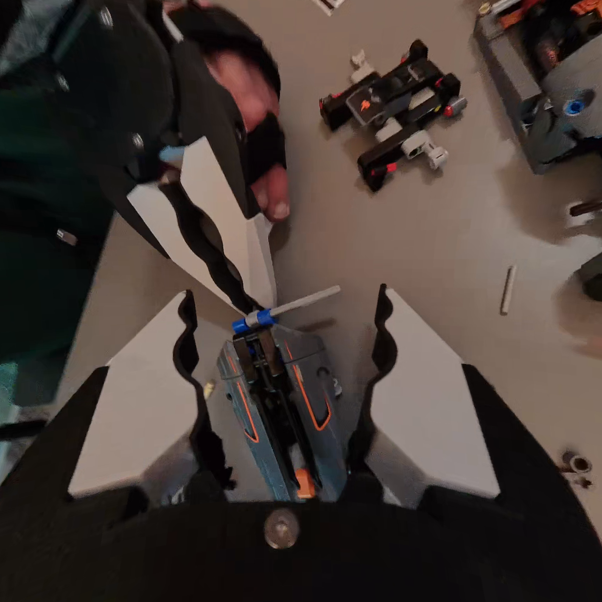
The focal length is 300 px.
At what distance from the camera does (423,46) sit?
187mm

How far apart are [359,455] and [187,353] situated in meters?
0.116

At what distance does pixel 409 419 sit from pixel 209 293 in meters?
0.190

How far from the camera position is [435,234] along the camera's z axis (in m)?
0.179

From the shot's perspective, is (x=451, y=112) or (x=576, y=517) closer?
(x=576, y=517)

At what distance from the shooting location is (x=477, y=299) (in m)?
0.164

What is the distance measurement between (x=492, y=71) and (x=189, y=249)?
0.195 meters

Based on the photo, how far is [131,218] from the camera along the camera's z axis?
173 millimetres

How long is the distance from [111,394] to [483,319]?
166 mm

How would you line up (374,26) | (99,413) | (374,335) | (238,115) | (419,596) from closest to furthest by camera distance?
(419,596) → (99,413) → (238,115) → (374,335) → (374,26)

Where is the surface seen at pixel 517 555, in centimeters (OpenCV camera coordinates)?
(3.5, 4.2, 5.0)

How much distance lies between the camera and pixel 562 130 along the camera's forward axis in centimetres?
13.8

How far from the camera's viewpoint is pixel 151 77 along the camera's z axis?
0.422 feet

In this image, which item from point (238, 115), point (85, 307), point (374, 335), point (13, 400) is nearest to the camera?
point (238, 115)

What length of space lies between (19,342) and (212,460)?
0.724 feet

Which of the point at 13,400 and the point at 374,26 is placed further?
the point at 13,400

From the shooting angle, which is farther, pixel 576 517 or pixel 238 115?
pixel 238 115

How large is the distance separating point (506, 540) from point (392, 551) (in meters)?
0.022

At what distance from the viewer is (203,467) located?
0.237 ft

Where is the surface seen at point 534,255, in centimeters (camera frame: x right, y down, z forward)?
(11.4, -2.1, 15.9)

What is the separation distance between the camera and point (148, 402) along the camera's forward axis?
0.237 ft

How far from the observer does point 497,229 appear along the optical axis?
0.551 ft

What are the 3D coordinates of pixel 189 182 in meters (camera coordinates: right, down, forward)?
(-0.057, -0.058, 0.152)
